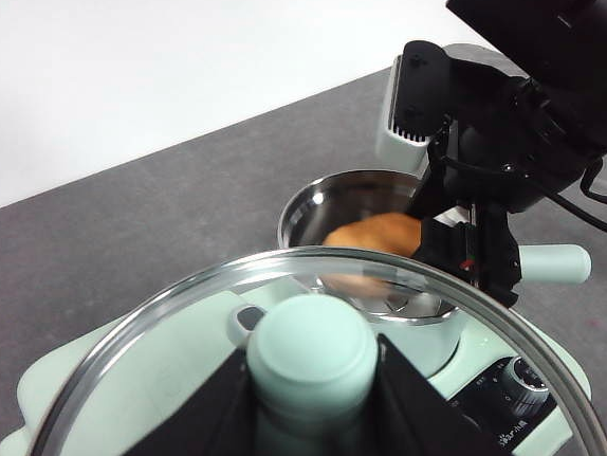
Distance from camera: which is greater, pixel <486, 280> or the dials located at <522, 379>? the dials located at <522, 379>
How far is pixel <164, 360> from where the picture was taken? 0.338 m
depth of pixel <467, 390> 0.349 m
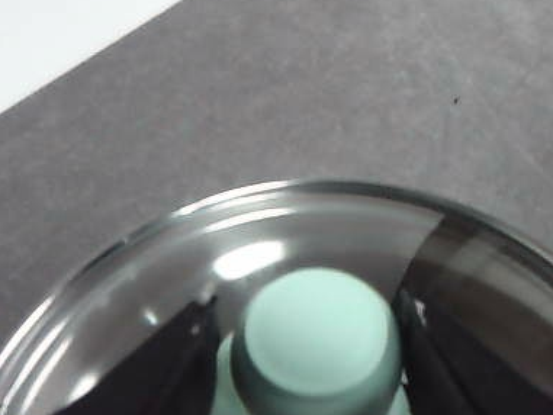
Distance from camera: which is greater, pixel <468, 308> or the small mint knob located at <314, 348>? pixel <468, 308>
How far is pixel <219, 51> from where the picture was taken? 0.530 m
depth of pixel <158, 161> 0.446 m
